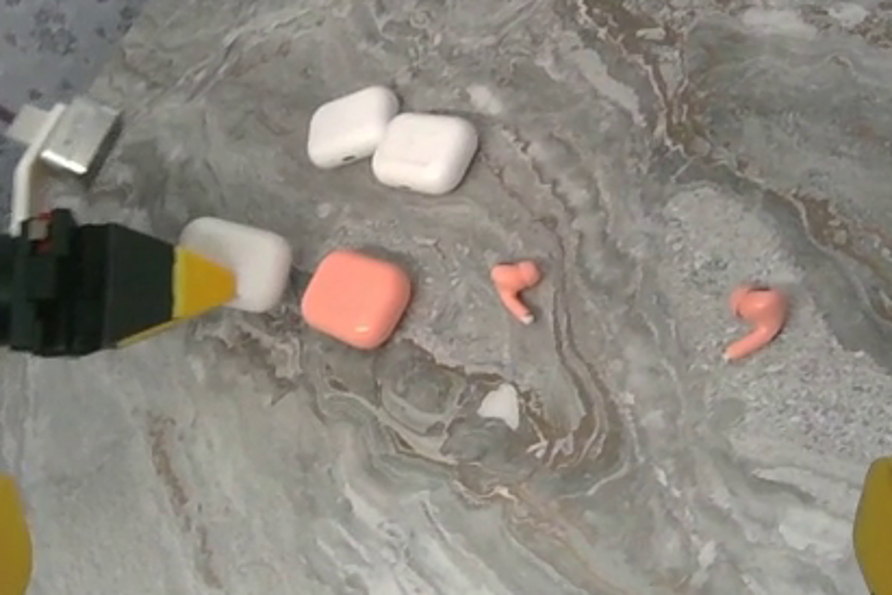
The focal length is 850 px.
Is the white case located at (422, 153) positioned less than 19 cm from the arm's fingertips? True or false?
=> False
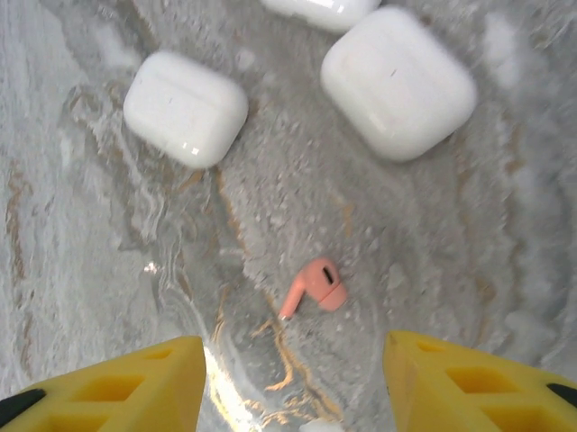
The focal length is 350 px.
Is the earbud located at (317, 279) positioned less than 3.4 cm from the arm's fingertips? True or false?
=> False
